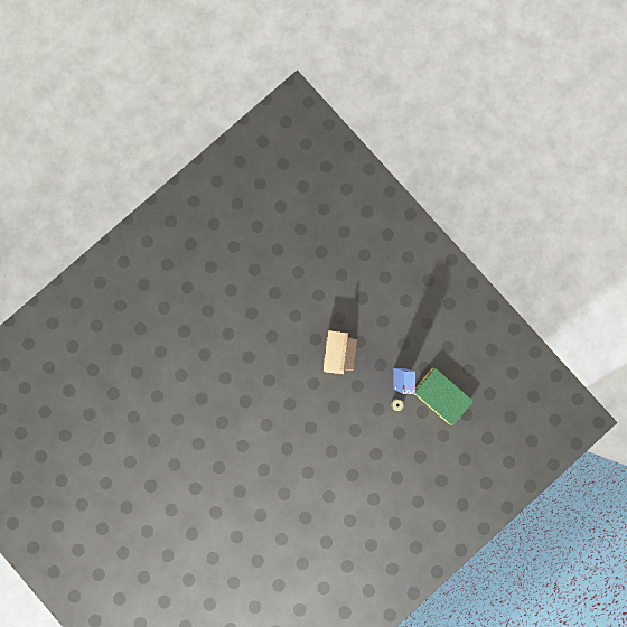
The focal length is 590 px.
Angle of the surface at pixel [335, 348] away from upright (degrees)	90°
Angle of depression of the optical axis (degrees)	87°
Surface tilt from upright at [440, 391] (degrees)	90°
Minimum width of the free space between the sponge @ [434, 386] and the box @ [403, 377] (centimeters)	2 centimeters
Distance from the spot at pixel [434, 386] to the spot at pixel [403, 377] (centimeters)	12 centimeters
